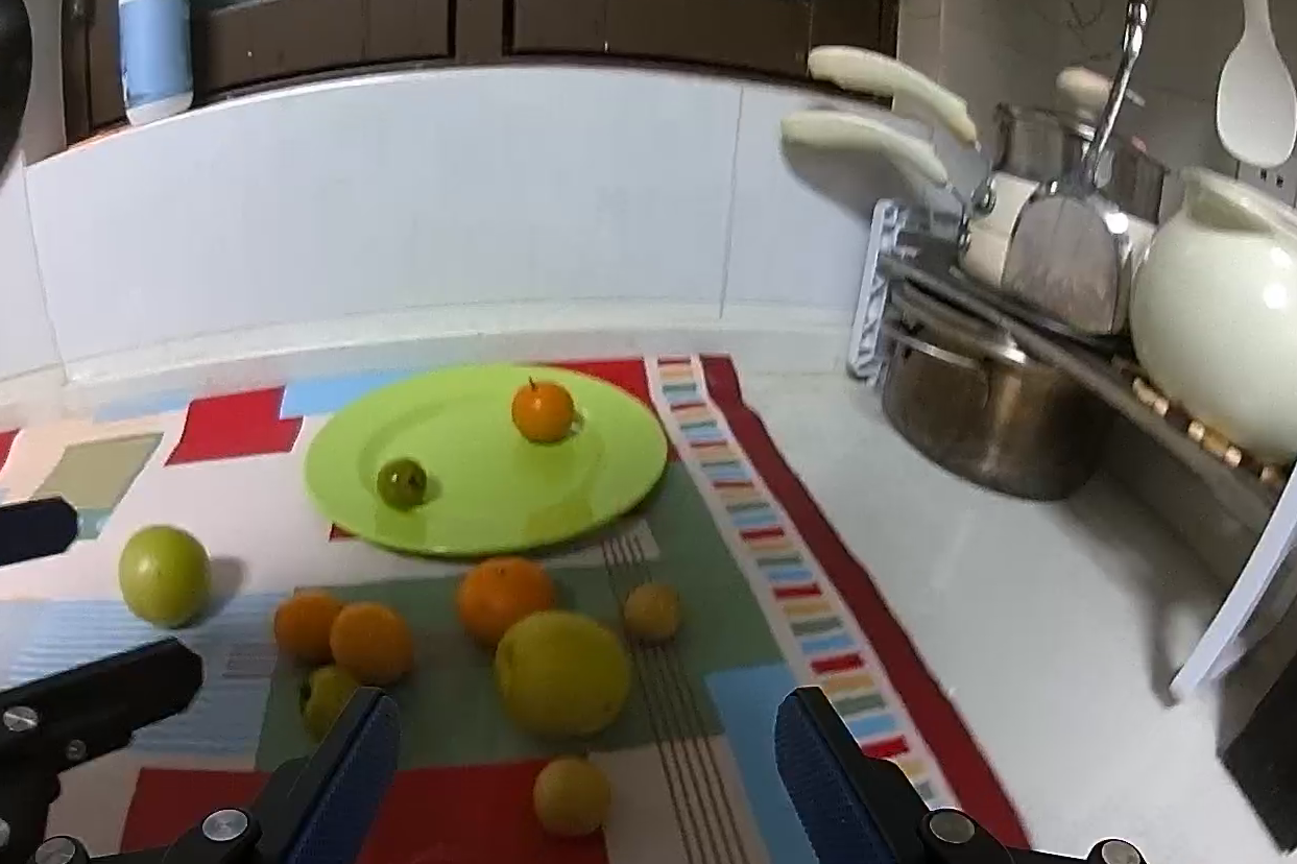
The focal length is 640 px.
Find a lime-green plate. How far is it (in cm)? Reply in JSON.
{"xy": [500, 492], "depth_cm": 36.9}
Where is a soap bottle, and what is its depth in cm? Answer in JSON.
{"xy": [158, 81], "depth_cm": 32.4}
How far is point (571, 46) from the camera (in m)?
0.420
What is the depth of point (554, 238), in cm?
46.0
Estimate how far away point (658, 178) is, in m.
0.442
